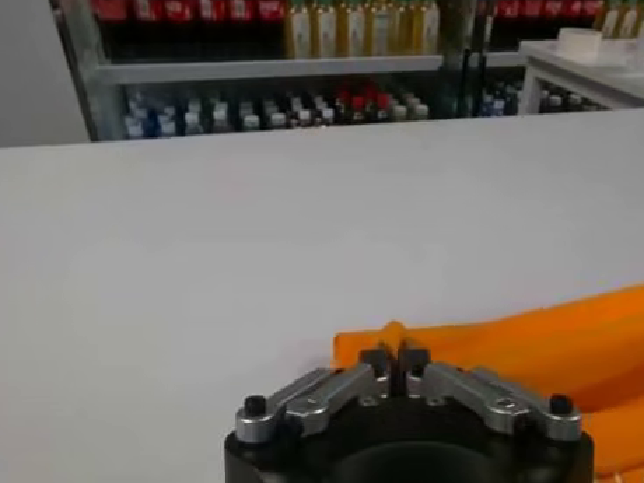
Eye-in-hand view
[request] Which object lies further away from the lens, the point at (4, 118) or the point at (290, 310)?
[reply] The point at (4, 118)
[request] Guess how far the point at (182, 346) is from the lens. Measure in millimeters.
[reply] About 280 mm
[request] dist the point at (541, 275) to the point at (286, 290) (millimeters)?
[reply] About 186 mm
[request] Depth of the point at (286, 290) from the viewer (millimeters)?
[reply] About 321 mm
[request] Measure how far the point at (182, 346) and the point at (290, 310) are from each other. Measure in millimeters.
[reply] About 68 mm
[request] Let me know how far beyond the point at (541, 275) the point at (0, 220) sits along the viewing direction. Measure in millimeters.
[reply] About 74 mm
